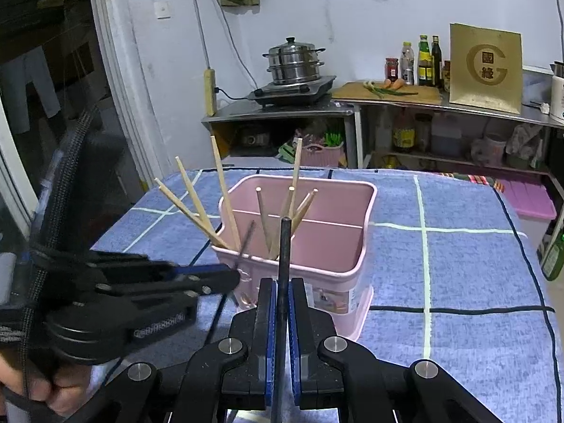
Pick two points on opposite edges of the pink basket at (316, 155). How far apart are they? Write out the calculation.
Real span: about 17.8 cm
Opposite edges: (301, 155), (341, 155)
Apparent span = 341 - 301 = 40 px
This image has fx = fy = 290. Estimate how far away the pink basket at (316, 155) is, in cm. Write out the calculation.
Distance from the camera = focal length * real span / apparent span = 290 * 17.8 / 40 = 129.1 cm
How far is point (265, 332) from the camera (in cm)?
8.5
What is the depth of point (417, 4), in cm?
103.6
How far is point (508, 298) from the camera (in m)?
0.260
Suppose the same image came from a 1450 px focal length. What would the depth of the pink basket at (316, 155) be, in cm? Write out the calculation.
Distance from the camera = focal length * real span / apparent span = 1450 * 17.8 / 40 = 645.2 cm
